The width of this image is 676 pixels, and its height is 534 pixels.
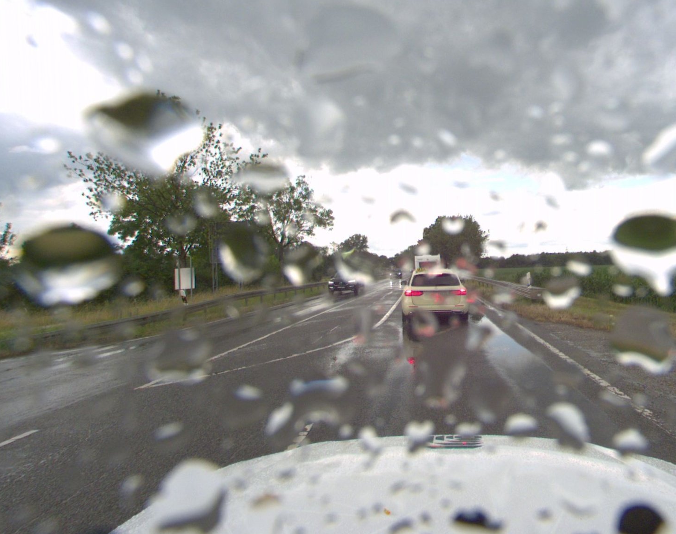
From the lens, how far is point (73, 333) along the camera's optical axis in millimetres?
13516

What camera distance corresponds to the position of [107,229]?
4862 centimetres

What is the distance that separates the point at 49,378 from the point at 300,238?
119 feet

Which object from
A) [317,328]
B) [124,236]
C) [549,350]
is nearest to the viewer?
[549,350]

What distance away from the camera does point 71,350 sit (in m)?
11.8

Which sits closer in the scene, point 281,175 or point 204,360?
point 204,360

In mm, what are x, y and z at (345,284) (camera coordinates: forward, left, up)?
(30811, -771, -1163)

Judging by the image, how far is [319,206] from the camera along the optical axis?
42.8 meters

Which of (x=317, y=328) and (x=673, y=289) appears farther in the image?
(x=673, y=289)

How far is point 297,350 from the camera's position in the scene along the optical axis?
899 cm

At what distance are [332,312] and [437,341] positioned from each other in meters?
7.85

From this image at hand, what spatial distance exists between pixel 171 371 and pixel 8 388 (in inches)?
75.7

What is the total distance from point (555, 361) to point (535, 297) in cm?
778

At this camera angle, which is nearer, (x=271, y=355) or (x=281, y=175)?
(x=271, y=355)

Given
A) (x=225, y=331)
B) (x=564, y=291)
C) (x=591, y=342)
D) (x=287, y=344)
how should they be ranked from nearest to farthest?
(x=591, y=342) → (x=287, y=344) → (x=225, y=331) → (x=564, y=291)

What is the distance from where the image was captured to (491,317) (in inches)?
483

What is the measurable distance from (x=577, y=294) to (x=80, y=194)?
96.9 ft

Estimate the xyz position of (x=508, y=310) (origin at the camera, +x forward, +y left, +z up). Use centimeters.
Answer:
(1416, -568, -143)

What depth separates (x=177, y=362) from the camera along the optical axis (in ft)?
29.4

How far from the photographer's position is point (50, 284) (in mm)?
39643

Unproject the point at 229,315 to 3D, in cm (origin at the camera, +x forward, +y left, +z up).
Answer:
(1852, 388, -182)

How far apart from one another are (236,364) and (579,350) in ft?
19.3

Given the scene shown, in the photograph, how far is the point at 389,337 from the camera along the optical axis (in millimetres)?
9938
